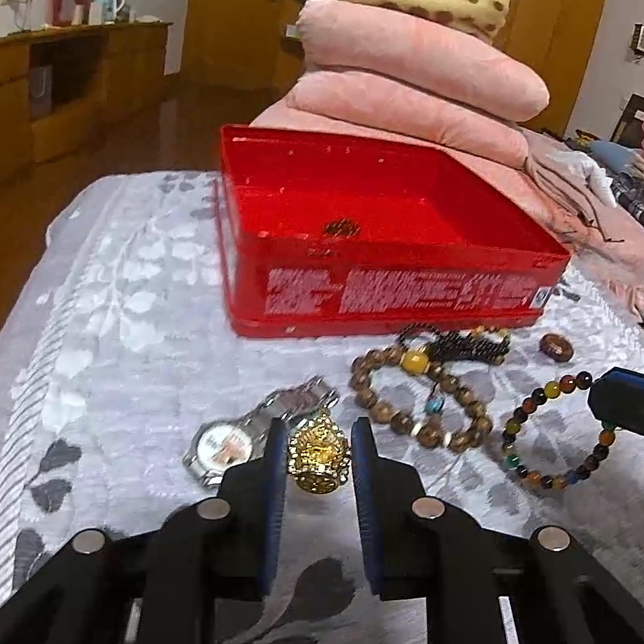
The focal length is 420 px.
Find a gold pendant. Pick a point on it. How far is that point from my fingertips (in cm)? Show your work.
Where the fingertips would meet: pixel (318, 431), depth ~ 13.1 cm
Gold pendant: pixel (317, 458), depth ~ 12.5 cm
Forward = object depth - fingertip depth = 12.5 - 13.1 = -0.6 cm
Right of the fingertips ~ 0.0 cm
Down from the fingertips ~ 0.7 cm
Distance = sqrt(forward**2 + right**2 + down**2) = sqrt((-0.6)**2 + 0.0**2 + 0.7**2) = 0.9 cm
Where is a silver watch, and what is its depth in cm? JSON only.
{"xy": [245, 430], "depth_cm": 17.9}
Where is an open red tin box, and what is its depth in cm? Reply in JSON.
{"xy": [386, 262], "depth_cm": 22.7}
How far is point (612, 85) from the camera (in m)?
2.16
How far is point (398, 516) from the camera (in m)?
0.08
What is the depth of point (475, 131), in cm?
90.7
